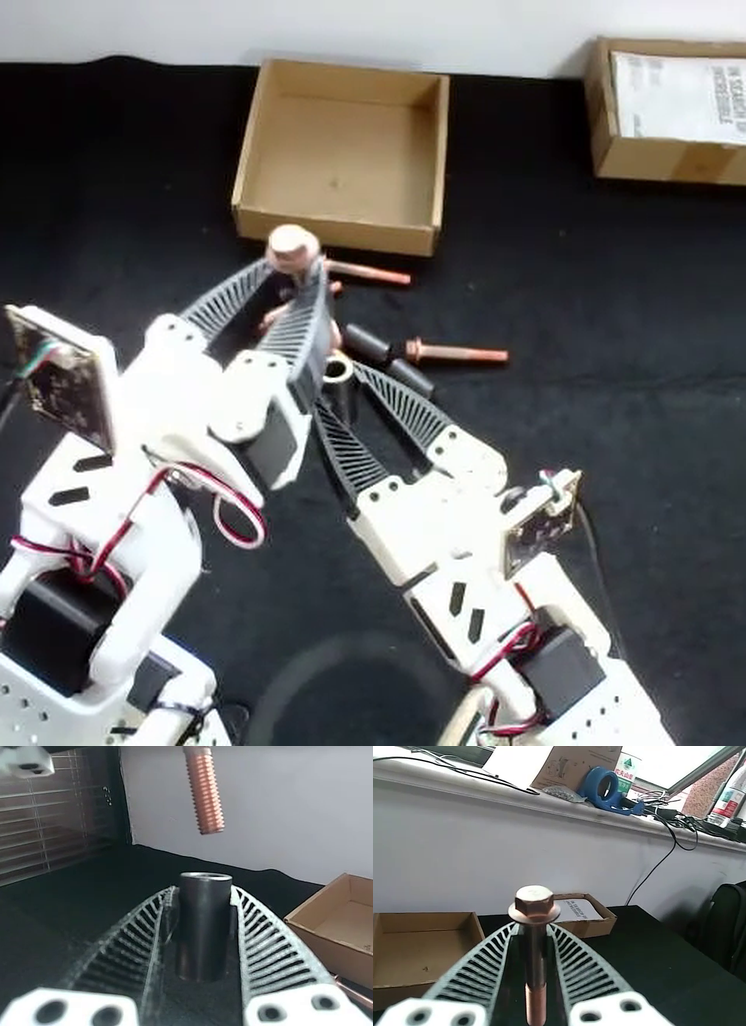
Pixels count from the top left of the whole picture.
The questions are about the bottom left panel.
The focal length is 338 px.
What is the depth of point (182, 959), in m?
0.128
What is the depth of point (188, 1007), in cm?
30.8
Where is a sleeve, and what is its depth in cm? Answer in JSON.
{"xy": [205, 922], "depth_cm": 12.6}
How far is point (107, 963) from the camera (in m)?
0.089
